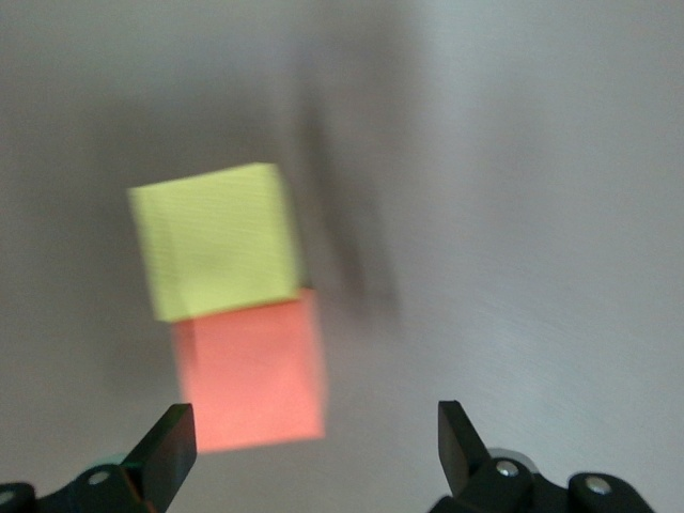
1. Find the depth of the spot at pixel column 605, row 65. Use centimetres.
22.3
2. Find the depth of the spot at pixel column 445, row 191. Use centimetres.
23.3
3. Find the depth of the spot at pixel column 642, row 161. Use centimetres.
22.4
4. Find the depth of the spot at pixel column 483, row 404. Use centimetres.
23.6
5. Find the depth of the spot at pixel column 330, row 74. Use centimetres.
23.5
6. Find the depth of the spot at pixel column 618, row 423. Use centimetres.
23.0
